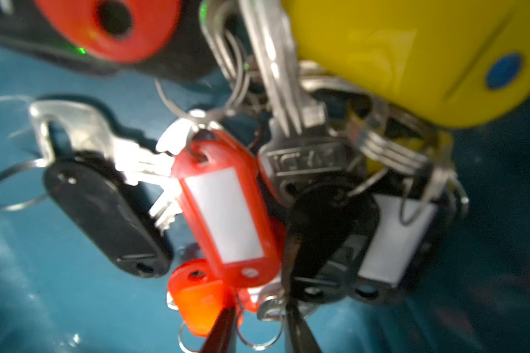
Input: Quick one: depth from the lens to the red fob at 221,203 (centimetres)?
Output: 5.8
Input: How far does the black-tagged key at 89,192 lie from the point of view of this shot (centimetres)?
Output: 6.8
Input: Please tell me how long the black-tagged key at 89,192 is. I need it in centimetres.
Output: 4.6
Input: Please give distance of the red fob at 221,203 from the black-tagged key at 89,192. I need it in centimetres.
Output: 4.1
